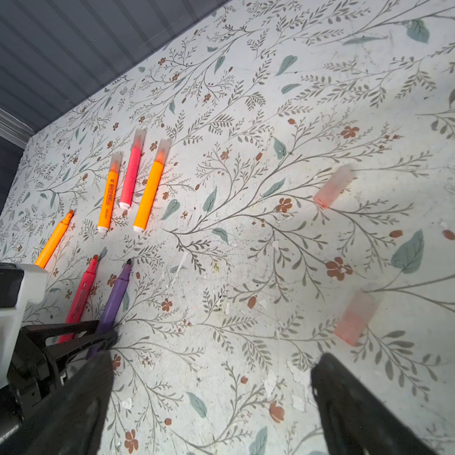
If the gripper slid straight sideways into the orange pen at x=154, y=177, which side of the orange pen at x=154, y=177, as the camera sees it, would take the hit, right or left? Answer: right
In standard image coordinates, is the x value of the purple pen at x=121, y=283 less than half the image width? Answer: yes
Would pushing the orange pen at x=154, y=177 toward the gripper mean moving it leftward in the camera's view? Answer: no
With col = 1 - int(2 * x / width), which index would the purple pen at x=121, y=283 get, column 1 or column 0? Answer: column 1
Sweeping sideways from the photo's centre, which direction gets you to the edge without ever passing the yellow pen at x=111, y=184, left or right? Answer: right
